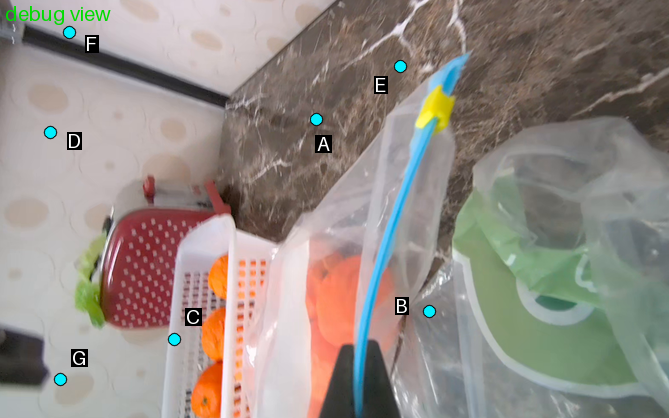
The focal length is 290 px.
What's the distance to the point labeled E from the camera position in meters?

0.290

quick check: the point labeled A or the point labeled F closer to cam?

point labeled A

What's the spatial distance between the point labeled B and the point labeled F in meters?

0.835

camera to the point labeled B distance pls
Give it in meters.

0.238

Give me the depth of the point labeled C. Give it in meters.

0.487

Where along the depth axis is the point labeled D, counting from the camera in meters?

0.640

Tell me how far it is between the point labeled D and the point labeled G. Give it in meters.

0.476

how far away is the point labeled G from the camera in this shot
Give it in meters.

0.654

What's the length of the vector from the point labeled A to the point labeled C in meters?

0.393

